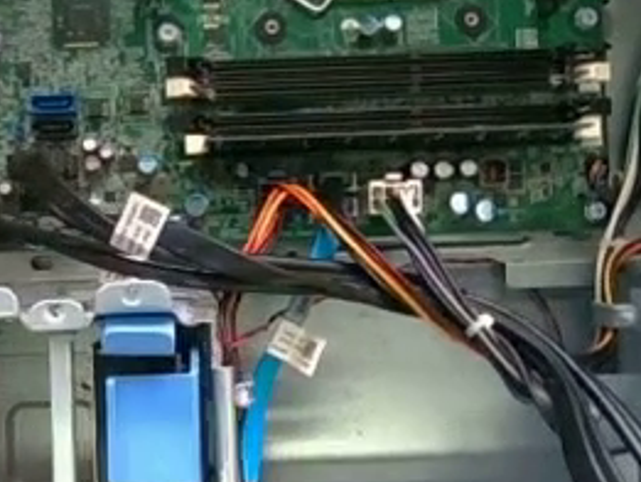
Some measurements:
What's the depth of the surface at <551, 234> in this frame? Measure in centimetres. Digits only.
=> 38.5
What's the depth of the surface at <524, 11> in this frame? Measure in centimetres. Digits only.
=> 37.7
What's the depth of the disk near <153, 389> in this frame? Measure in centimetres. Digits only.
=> 22.0
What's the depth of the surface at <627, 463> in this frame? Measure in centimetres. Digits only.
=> 29.7
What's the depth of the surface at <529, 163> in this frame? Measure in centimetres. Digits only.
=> 37.6
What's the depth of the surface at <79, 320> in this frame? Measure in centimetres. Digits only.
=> 21.8
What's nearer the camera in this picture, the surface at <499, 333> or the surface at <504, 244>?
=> surface at <499, 333>
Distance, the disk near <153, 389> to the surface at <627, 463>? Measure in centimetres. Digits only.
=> 15.3
